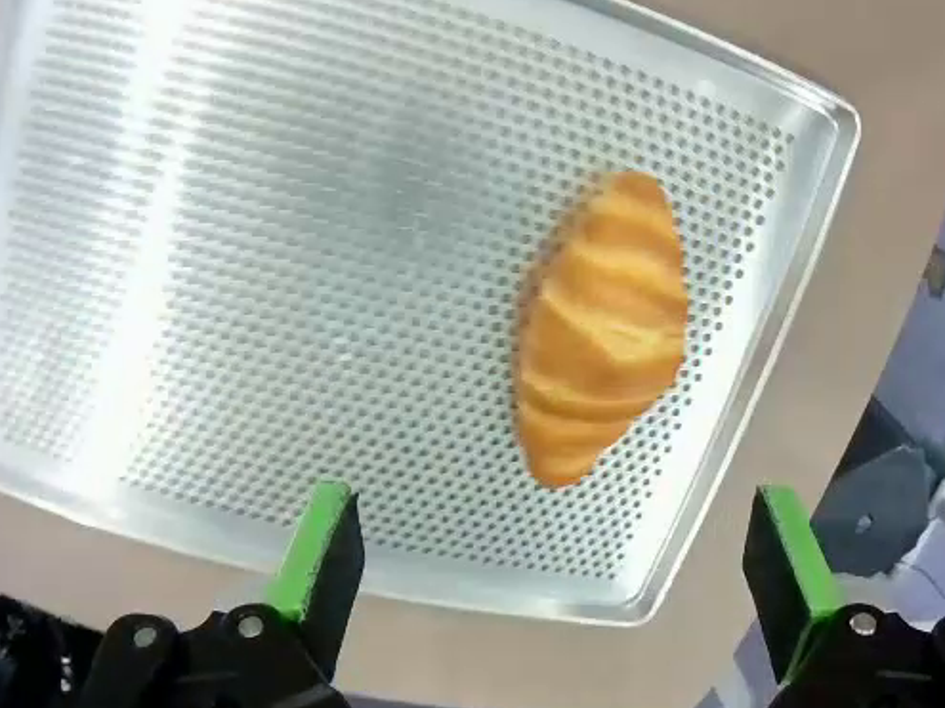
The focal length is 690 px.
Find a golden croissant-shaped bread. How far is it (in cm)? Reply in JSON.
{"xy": [602, 333], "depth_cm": 27.0}
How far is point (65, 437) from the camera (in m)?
0.284
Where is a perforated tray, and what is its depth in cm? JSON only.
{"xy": [285, 136], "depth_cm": 26.9}
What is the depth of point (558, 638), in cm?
37.7
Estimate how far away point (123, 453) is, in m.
0.293
